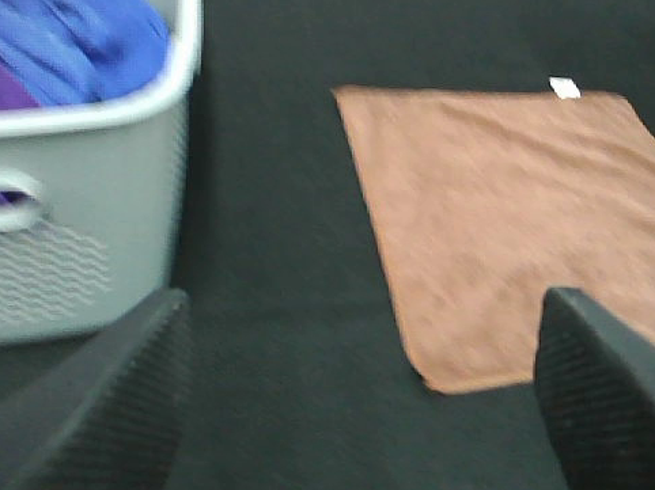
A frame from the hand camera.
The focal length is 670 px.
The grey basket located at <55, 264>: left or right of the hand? left
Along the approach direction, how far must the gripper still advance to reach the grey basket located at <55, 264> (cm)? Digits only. 21.5
